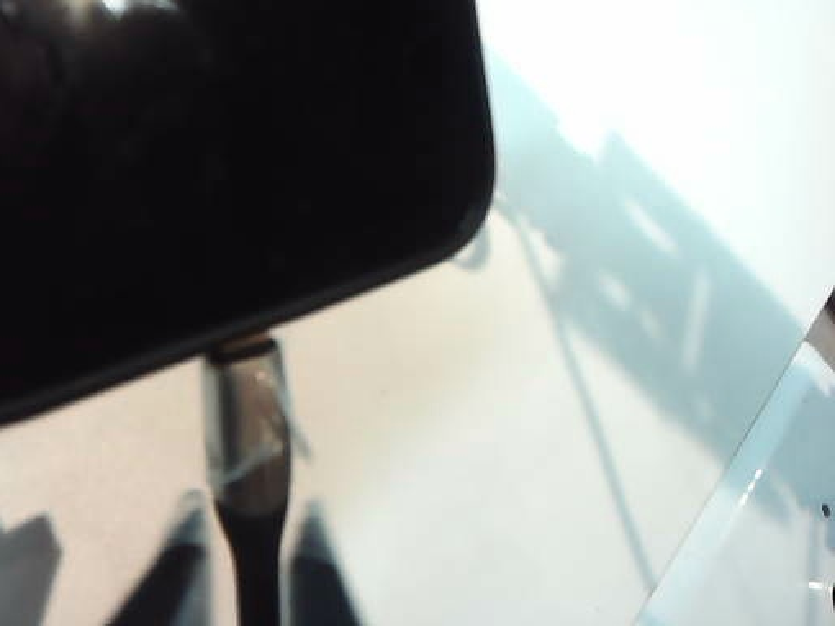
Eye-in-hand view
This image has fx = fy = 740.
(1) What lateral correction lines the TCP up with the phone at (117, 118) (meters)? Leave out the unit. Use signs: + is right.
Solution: -0.010
